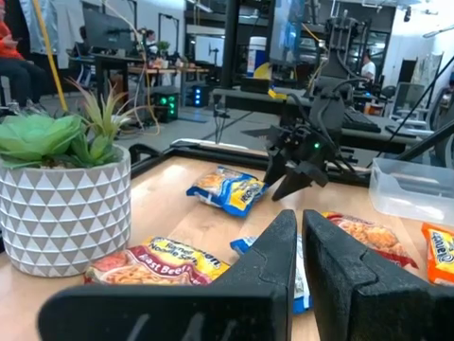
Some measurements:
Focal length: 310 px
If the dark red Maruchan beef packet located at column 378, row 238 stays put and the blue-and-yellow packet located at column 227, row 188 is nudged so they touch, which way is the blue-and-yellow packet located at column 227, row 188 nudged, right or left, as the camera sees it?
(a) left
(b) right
b
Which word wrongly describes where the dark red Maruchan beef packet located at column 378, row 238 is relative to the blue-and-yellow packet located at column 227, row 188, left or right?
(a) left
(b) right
a
